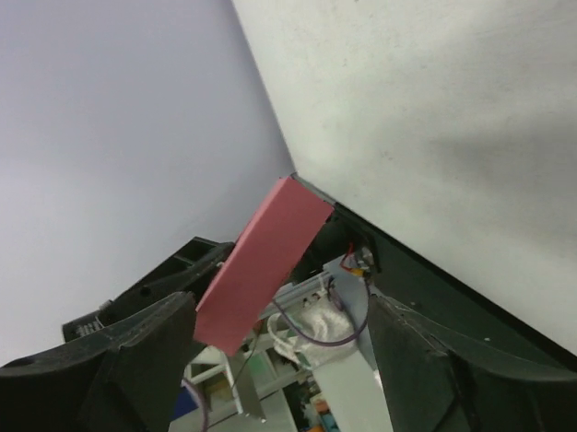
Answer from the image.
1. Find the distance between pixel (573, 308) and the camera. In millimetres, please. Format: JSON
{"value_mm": 235}
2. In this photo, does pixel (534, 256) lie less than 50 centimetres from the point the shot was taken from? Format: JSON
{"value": true}
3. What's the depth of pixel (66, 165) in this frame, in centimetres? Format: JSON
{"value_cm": 73.6}
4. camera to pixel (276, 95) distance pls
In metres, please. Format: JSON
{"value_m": 0.744}
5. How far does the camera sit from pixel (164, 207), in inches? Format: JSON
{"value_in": 32.5}
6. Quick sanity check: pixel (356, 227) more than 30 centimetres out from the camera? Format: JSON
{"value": true}
